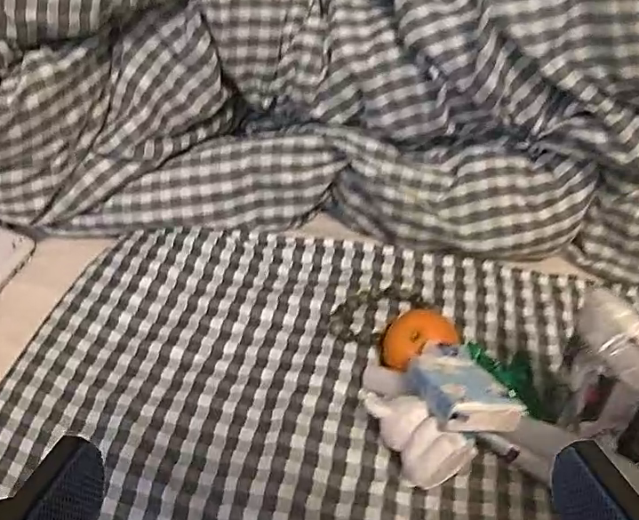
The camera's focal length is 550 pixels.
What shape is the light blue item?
It is roughly a rectangular block.
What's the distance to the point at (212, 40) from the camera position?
463 millimeters
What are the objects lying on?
They are lying on a checkered cloth on what looks like a bed.
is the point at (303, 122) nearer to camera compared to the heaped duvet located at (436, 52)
no
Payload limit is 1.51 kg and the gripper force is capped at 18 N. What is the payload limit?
1.51 kg
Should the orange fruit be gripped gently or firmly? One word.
Gently
